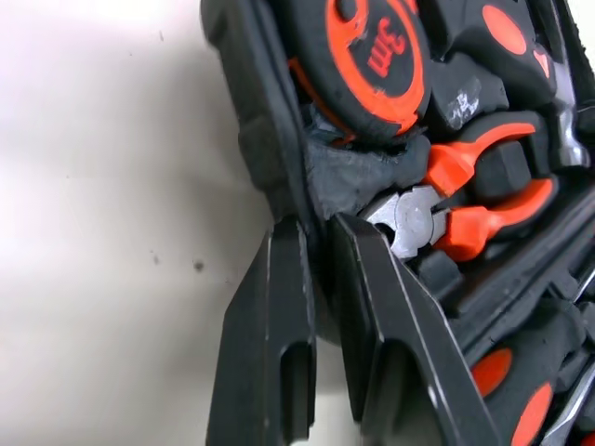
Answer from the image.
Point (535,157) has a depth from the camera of 160 millimeters.
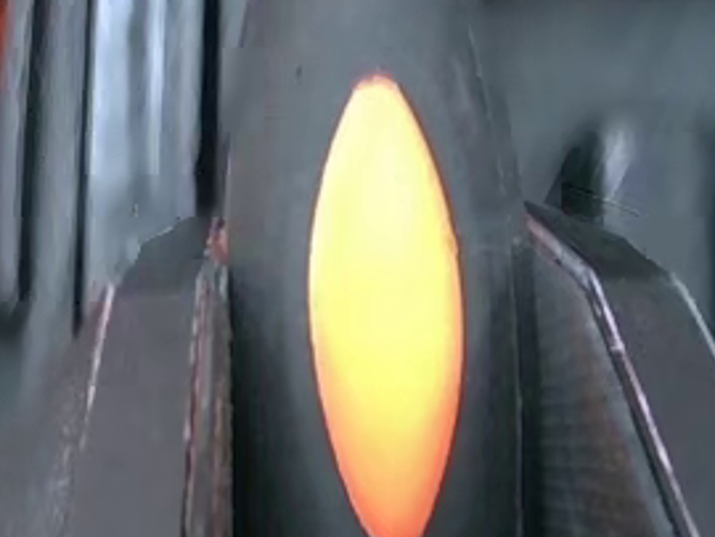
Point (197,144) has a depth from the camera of 105 millimeters.
